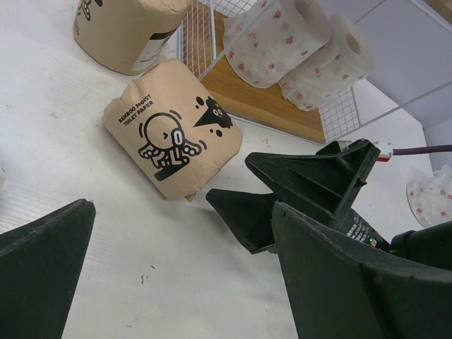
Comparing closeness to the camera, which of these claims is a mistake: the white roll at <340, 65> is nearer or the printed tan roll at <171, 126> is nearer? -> the white roll is nearer
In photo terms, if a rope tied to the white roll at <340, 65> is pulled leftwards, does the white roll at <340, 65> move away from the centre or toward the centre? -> toward the centre
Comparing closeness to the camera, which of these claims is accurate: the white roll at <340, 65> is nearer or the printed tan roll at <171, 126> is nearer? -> the printed tan roll is nearer
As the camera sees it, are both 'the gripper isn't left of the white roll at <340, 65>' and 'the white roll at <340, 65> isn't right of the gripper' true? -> no
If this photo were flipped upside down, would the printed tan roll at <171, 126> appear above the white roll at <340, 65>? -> yes
